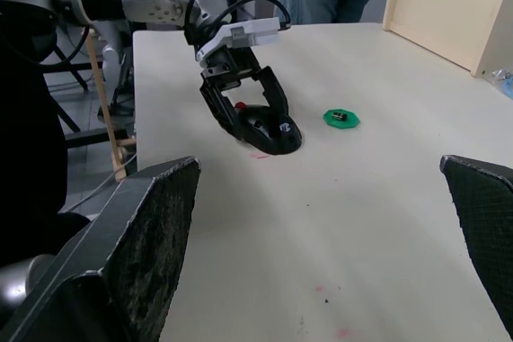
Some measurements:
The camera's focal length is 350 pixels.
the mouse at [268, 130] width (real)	6.6 cm.
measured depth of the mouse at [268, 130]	40.0 cm.
